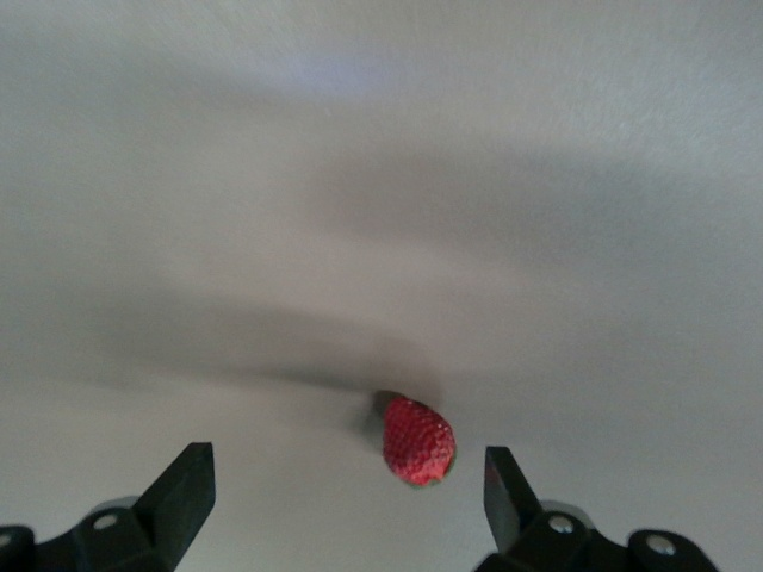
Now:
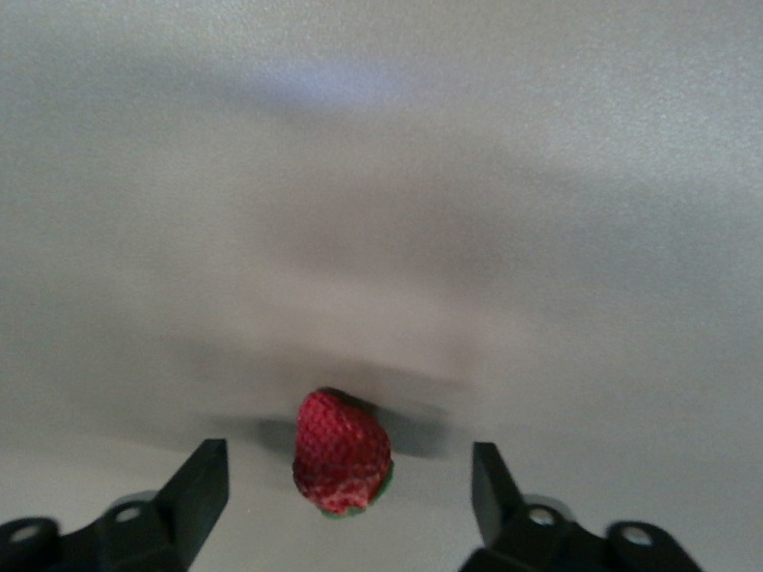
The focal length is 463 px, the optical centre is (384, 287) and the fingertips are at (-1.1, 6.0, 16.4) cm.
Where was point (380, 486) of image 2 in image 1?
[450, 463]
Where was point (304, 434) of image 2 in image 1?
[394, 430]
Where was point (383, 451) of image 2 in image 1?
[450, 438]
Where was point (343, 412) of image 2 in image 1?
[421, 412]
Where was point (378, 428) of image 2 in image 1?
[445, 422]
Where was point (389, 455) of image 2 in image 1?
[454, 441]
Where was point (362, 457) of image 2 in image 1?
[437, 444]
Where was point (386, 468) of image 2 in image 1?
[453, 450]
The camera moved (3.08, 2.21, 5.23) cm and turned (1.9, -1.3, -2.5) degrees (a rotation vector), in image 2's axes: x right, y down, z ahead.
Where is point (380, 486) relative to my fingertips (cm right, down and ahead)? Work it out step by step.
Match in image 1: (450, 463)
Lens distortion: small
Corrected for the turn = (450, 463) rotated by (-1.9, 1.3, 2.5) degrees = (453, 484)
Shift in x = 453 − 380 = 73 px
Pixels from centre = 453 − 384 = 69 px
Depth = (focal length × move right − pixels from centre × move ahead) / shift = (463 × 3.08 − 69 × 5.23) / 73 = (1426.04 − 360.87) / 73 = 1065.17 / 73 = 14.6 cm
Right of the camera = (x − centre x) × depth / focal length = (380 − 384) × 14.6 / 463 = -0.1 cm
Down from the camera = (y − centre y) × depth / focal length = (486 − 287) × 14.6 / 463 = 6.3 cm
From the fingertips = (right, down, depth) − fingertips = (-0.1, 6.3, 14.6) − (-1.1, 6.0, 16.4) = (1.0, 0.3, -1.8) cm
Between the fingers? yes
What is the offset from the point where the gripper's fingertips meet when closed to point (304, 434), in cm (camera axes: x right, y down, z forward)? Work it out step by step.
Match in image 1: (394, 430)
Lens distortion: small
Corrected for the turn = (394, 430) rotated by (-1.9, 1.3, 2.5) degrees = (398, 448)
Shift in x = 398 − 304 = 94 px
Pixels from centre = 398 − 384 = 14 px
Depth = (focal length × move right − pixels from centre × move ahead) / shift = (463 × 3.08 − 14 × 5.23) / 94 = (1426.04 − 73.22) / 94 = 1352.82 / 94 = 14.4 cm
Right of the camera = (x − centre x) × depth / focal length = (304 − 384) × 14.4 / 463 = -2.5 cm
Down from the camera = (y − centre y) × depth / focal length = (434 − 287) × 14.4 / 463 = 4.6 cm
From the fingertips = (right, down, depth) − fingertips = (-2.5, 4.6, 14.4) − (-1.1, 6.0, 16.4) = (-1.4, -1.4, -2.0) cm
Between the fingers? maybe
